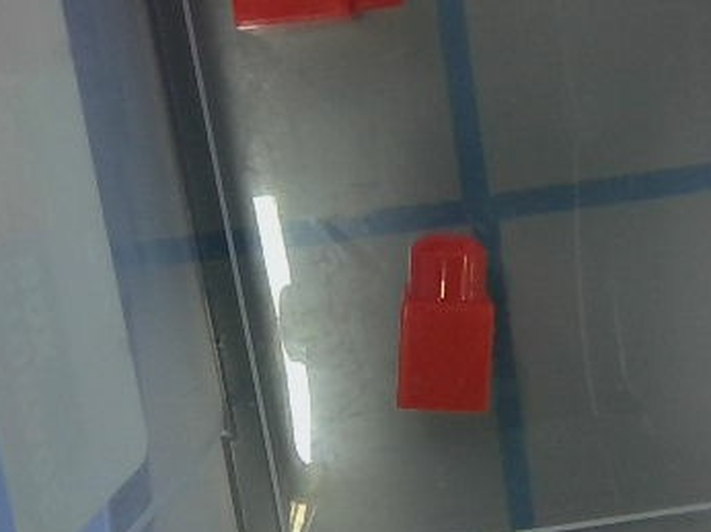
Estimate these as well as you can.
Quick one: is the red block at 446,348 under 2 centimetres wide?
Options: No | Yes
No
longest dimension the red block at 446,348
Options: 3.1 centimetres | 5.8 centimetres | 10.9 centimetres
5.8 centimetres
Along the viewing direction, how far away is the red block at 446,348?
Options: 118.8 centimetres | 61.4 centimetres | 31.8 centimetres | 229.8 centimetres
31.8 centimetres
